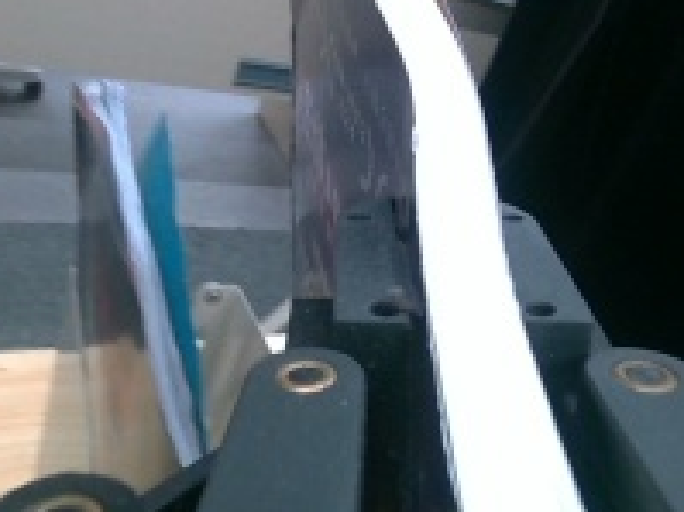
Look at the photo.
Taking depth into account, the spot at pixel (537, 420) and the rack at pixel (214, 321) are 38 centimetres apart.
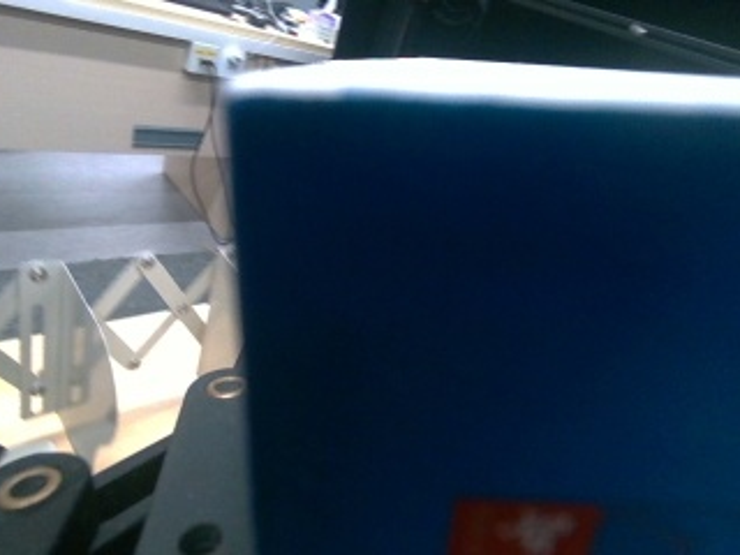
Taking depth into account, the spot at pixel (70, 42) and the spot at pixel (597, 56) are 126 centimetres apart.
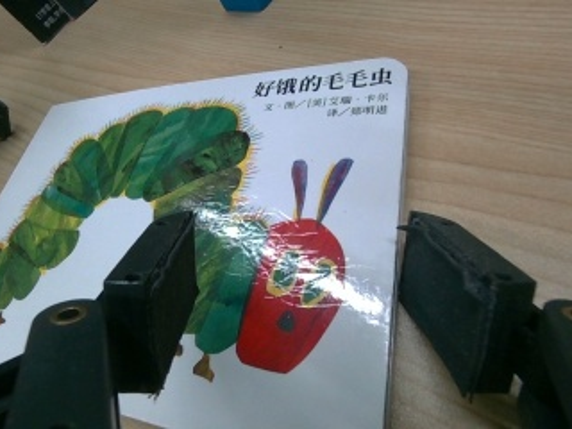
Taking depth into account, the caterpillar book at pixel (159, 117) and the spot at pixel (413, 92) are 10 centimetres apart.
